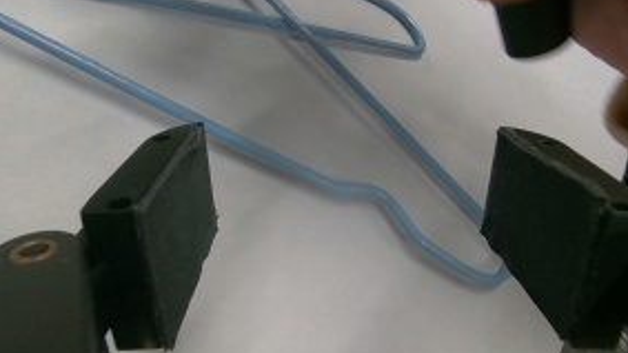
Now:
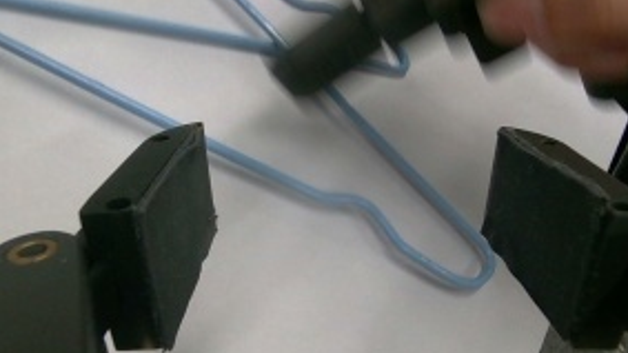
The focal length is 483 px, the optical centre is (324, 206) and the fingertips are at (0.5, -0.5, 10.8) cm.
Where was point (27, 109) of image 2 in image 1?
[14, 90]
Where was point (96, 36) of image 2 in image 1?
[89, 9]
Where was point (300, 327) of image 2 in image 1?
[310, 326]
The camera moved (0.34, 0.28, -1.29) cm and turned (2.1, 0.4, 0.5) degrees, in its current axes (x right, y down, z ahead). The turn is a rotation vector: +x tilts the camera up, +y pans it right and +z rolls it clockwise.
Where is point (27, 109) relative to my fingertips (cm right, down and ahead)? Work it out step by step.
In image 1: (14, 90)
Lens distortion: small
Corrected for the turn = (14, 90) rotated by (-2.1, -0.4, -0.5) degrees = (11, 111)
Parallax in x = 11 - 27 = -16 px
Pixels from centre = 11 - 324 = -313 px
Depth = (focal length * move right - pixels from centre * move ahead) / parallax = (483 * 0.34 - (-313) * (-1.29)) / (-16) = (164.22 - 403.77) / (-16) = -239.55 / (-16) = 15.0 cm
Right of the camera = (x - centre x) * depth / focal length = (27 - 324) * 15.0 / 483 = -9.2 cm
Down from the camera = (y - centre y) * depth / focal length = (109 - 206) * 15.0 / 483 = -3.0 cm
Offset = (right, down, depth) - fingertips = (-9.2, -3.0, 15.0) - (0.5, -0.5, 10.8) = (-9.7, -2.5, 4.2) cm
Between the fingers? no
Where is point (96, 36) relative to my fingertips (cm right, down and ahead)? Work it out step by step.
In image 1: (89, 9)
Lens distortion: small
Corrected for the turn = (89, 9) rotated by (-2.1, -0.4, -0.5) degrees = (87, 31)
Parallax in x = 87 - 96 = -9 px, too small to triangulate
Depth ~ 17.5 cm
Right of the camera = (x - centre x) * depth / focal length = (96 - 324) * 17.5 / 483 = -8.3 cm
Down from the camera = (y - centre y) * depth / focal length = (36 - 206) * 17.5 / 483 = -6.2 cm
Offset = (right, down, depth) - fingertips = (-8.3, -6.2, 17.5) - (0.5, -0.5, 10.8) = (-8.8, -5.7, 6.7) cm
Between the fingers? no
